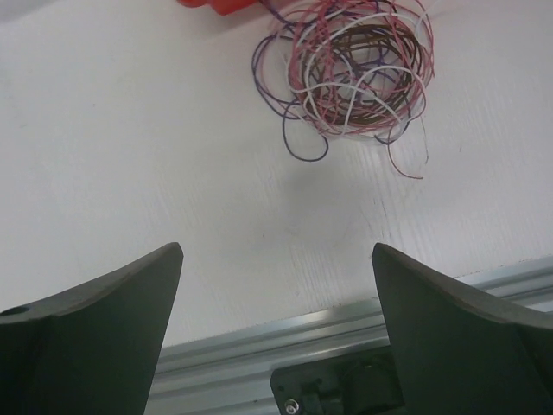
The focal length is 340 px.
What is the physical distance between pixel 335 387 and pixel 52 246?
33.2 cm

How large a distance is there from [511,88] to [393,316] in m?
0.249

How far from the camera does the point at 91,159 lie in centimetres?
33.7

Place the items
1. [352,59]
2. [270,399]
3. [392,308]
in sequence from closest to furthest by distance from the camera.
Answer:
[392,308], [352,59], [270,399]

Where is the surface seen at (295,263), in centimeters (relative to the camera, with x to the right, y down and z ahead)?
(1.8, 4.9, 32.3)

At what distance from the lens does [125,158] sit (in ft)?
1.085

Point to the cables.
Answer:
[354,73]

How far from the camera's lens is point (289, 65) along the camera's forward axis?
287mm

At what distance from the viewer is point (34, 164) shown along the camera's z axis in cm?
34.8

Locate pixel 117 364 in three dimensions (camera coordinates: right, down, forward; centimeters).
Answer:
(-4.4, 4.1, 9.1)

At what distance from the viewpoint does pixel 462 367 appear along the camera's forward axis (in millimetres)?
76

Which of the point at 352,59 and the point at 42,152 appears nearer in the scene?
the point at 352,59

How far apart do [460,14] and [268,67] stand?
0.160 m

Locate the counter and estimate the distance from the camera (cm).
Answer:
(130, 130), 32.5 cm

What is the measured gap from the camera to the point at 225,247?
13.03 inches

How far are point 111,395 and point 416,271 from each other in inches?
3.67

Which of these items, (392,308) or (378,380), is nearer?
(392,308)

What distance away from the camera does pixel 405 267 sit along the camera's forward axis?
110mm

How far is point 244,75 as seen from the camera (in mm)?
299
